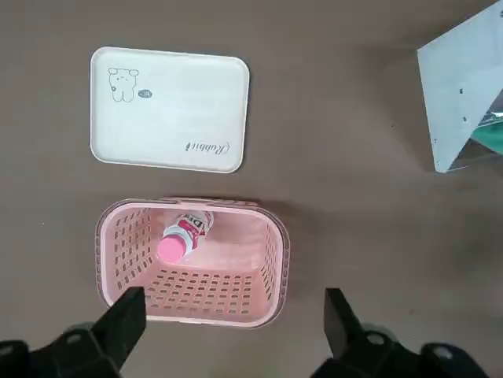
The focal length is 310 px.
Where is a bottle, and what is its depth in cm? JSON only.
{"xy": [182, 236], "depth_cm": 45.1}
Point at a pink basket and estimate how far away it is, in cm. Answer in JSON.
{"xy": [229, 283], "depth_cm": 61.5}
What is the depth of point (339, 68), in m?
0.580
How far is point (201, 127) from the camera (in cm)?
60.4
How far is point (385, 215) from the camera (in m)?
0.623
